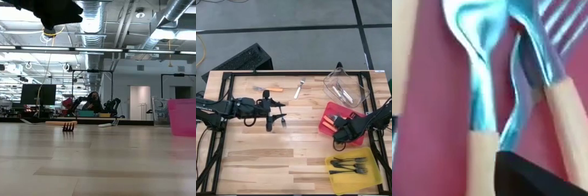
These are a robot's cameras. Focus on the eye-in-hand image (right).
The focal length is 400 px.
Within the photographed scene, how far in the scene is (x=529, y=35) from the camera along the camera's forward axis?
152 mm

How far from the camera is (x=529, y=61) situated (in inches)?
6.05

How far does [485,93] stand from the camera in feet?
0.467

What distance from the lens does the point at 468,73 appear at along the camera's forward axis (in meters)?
0.144

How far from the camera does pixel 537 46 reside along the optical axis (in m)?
0.154

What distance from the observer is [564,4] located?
0.525 ft

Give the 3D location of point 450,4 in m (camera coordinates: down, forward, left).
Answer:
(-0.032, 0.135, 0.013)

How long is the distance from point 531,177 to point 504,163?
1.2 cm

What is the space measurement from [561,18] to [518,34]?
0.068 feet

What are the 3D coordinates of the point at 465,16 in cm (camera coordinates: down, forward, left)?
(-2.8, 13.8, 0.9)

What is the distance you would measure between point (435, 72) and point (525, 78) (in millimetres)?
35

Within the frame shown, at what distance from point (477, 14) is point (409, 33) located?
0.087 feet

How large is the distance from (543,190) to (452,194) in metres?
0.069

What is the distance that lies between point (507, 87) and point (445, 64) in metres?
0.025

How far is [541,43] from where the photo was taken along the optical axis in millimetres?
155

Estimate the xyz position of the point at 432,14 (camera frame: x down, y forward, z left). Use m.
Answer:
(-0.029, 0.134, 0.020)

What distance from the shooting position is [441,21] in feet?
0.447

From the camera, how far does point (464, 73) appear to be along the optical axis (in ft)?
0.470
